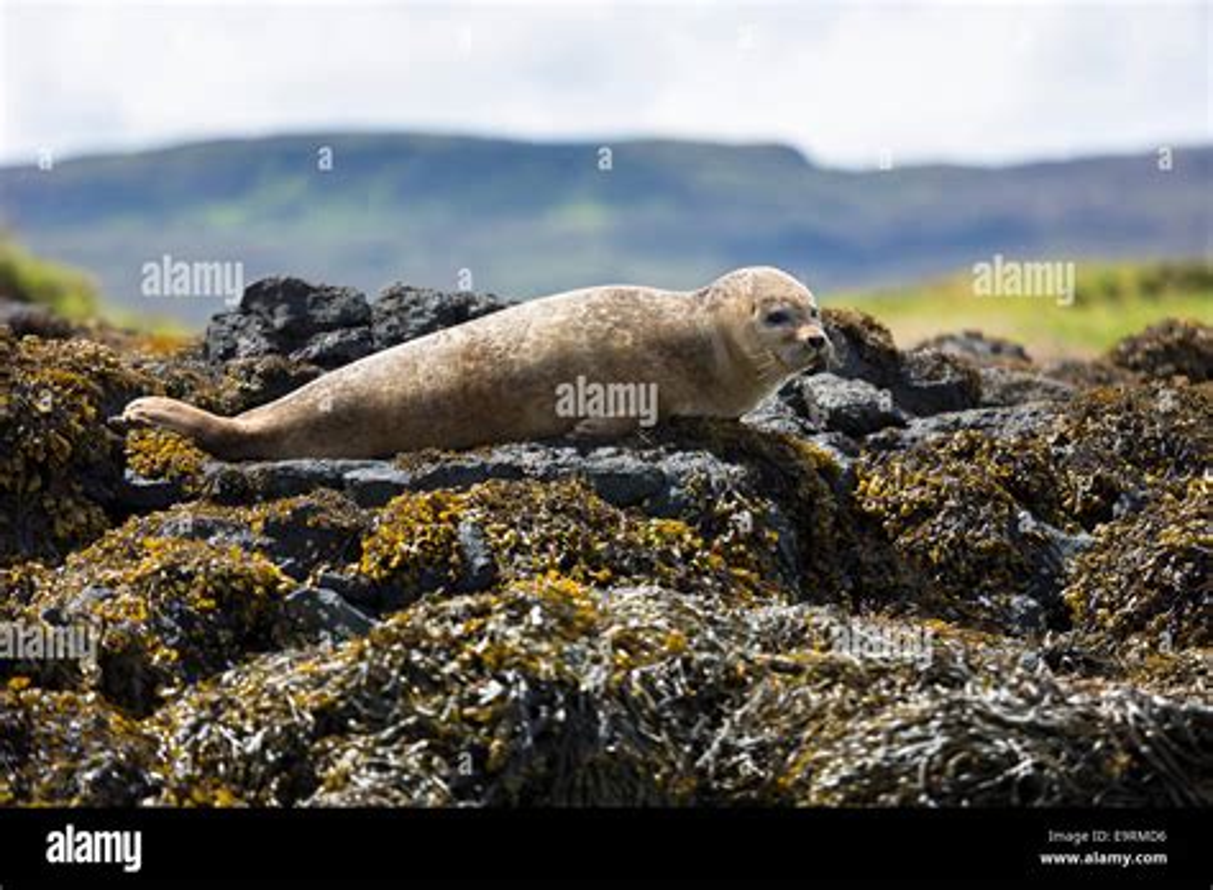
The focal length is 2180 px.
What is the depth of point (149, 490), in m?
10.031
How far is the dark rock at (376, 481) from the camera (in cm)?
980.5
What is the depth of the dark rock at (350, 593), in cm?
921.9
